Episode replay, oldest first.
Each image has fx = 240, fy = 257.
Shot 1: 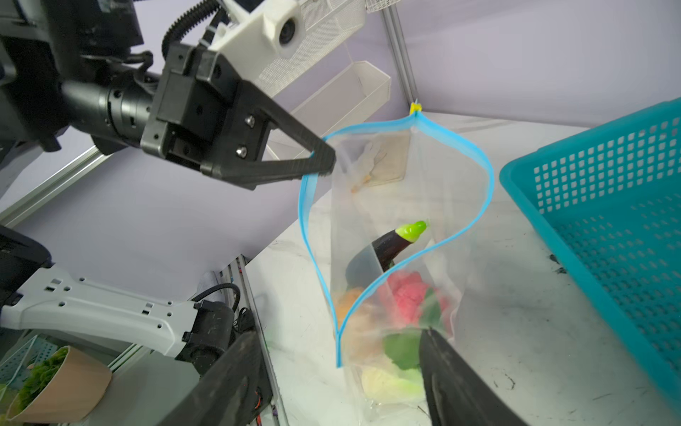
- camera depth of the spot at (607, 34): 14.7 in
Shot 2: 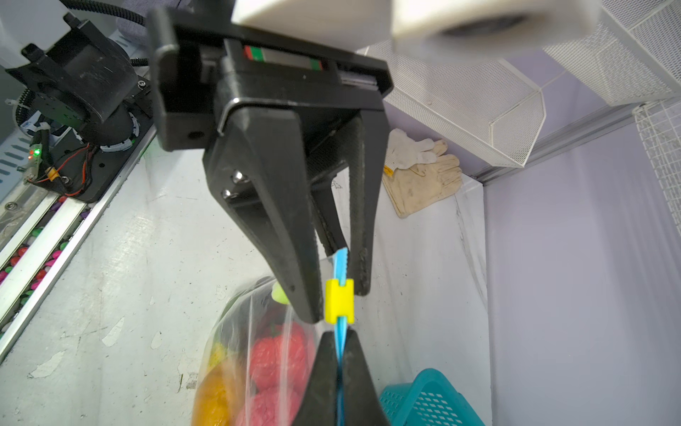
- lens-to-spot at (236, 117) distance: 2.9 in
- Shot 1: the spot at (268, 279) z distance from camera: 23.4 in
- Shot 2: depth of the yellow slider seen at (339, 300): 3.5 in
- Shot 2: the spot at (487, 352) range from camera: 19.2 in
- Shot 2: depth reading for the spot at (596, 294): 15.8 in
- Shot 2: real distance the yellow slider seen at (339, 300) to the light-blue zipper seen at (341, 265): 0.5 in
